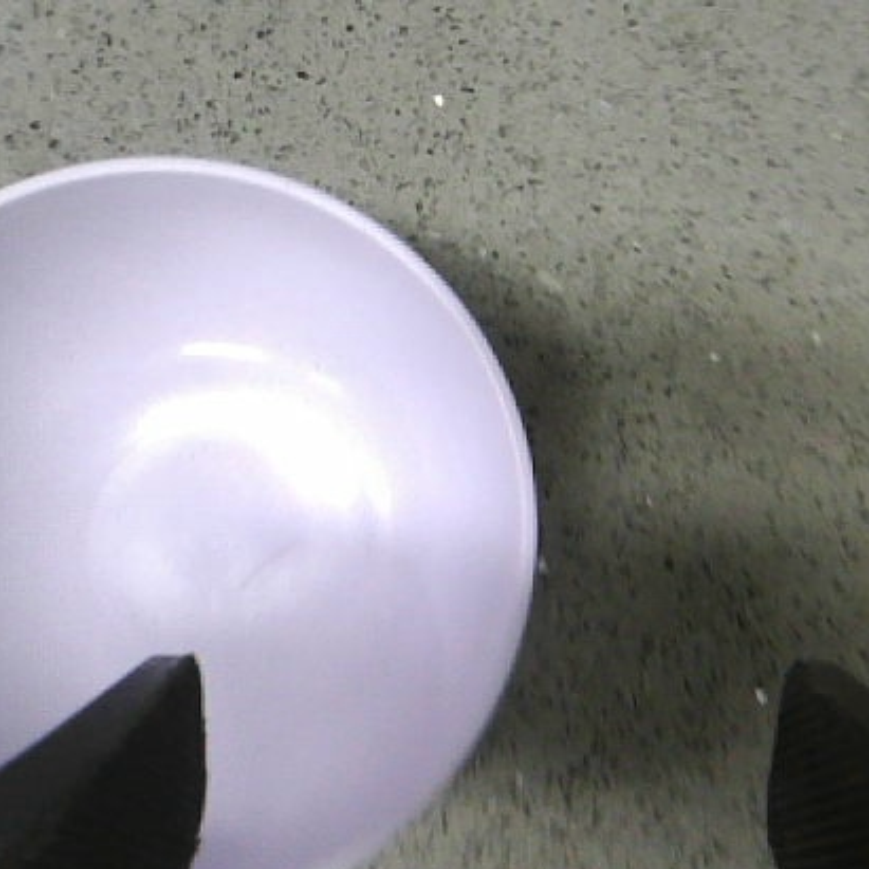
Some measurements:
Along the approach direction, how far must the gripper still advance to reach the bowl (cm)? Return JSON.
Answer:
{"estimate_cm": 12.2}
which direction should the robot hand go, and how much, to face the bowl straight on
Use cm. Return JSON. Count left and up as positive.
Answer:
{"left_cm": 7.4, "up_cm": 0.1}
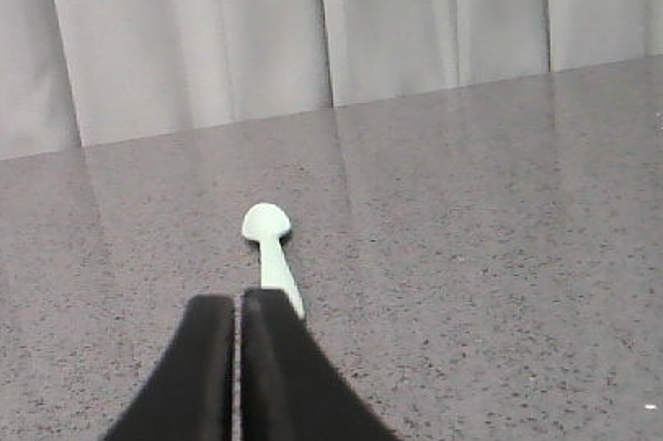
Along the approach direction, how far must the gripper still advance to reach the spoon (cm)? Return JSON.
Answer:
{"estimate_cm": 36.9}
